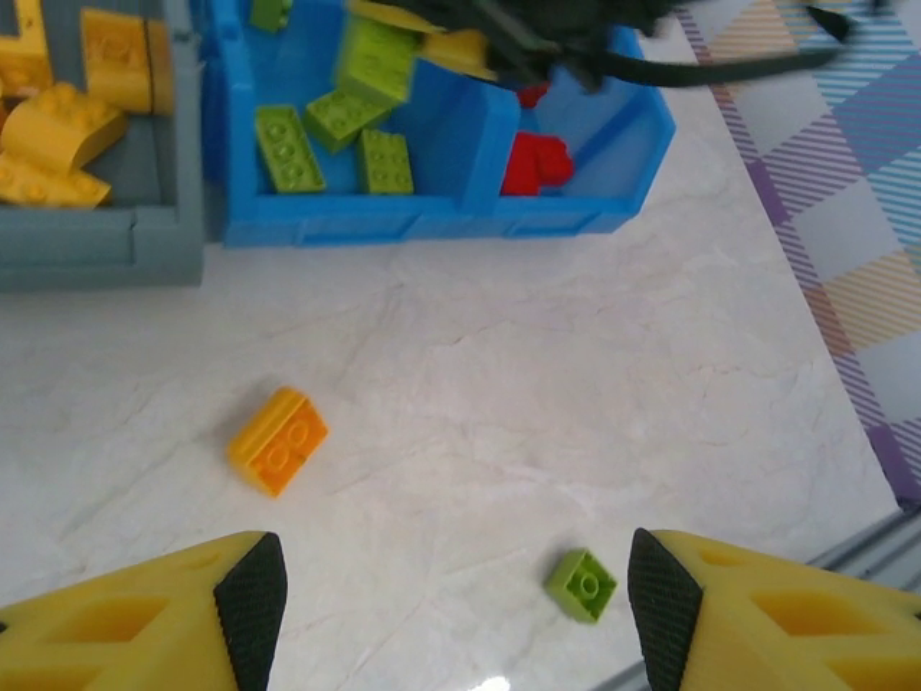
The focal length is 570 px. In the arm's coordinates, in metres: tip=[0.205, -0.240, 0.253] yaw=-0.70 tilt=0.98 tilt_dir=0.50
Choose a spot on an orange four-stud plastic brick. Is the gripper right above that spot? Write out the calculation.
Orange four-stud plastic brick: at (278, 439)
Going straight down, the gripper lands at: (234, 591)
Error right in the image ~ 0.008 m
Error up in the image ~ 0.072 m
Image right, in the arm's axes = (cos(yaw), sin(yaw)) = (cos(-0.70), sin(-0.70)) = (0.765, -0.644)
Image up, in the arm's axes = (-sin(yaw), cos(yaw)) = (0.644, 0.765)
Move = error right * image right + error up * image up = 0.008 * (0.765, -0.644) + 0.072 * (0.644, 0.765) = (0.052, 0.050) m
New position = tip + move = (0.205, -0.240) + (0.052, 0.050) = (0.257, -0.190) m
Length of the move = sqrt(0.052**2 + 0.050**2) = 0.072 m
Lined up (within 0.02 m)? 0.072 >= 0.02, so no
